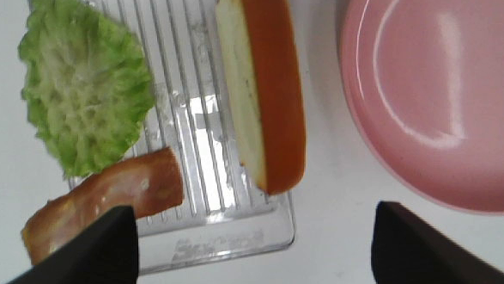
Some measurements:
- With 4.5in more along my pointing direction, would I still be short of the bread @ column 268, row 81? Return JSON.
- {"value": false}
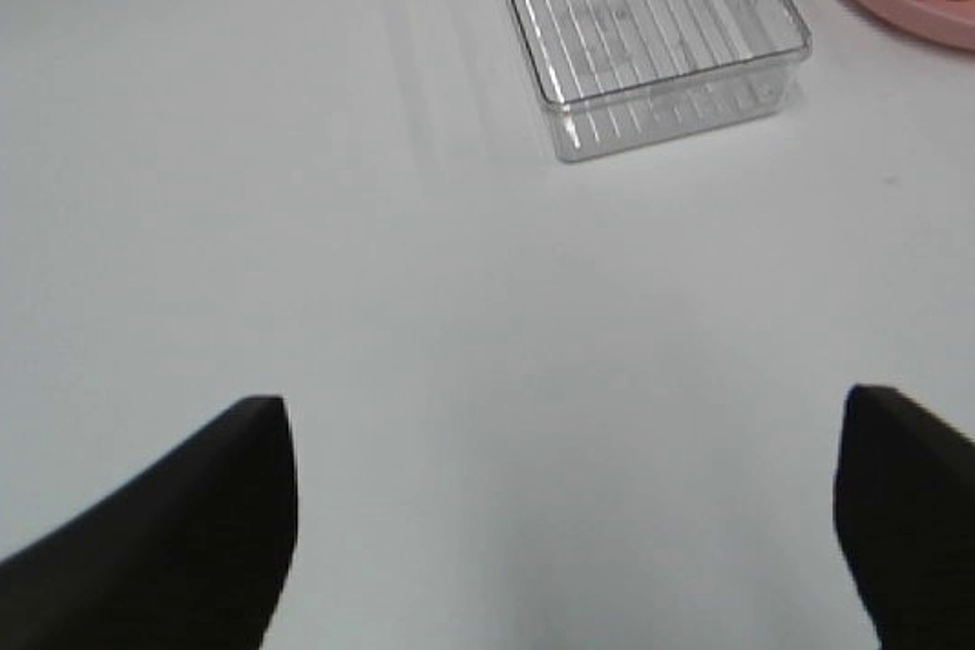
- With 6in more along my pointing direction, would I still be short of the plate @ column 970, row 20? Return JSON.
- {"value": true}
